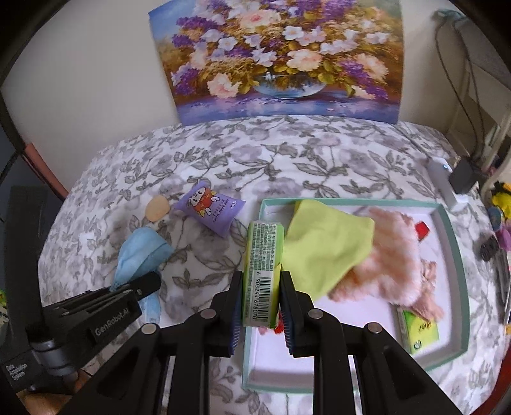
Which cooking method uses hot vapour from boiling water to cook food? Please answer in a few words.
Steaming.
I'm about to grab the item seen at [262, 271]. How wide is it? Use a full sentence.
A grasp on the item seen at [262, 271] requires a jaw opening of about 0.017 m.
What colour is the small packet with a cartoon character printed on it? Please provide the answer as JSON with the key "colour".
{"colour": "purple"}
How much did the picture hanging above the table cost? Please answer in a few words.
The photo cannot show that.
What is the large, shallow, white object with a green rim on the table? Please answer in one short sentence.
It is a tray.
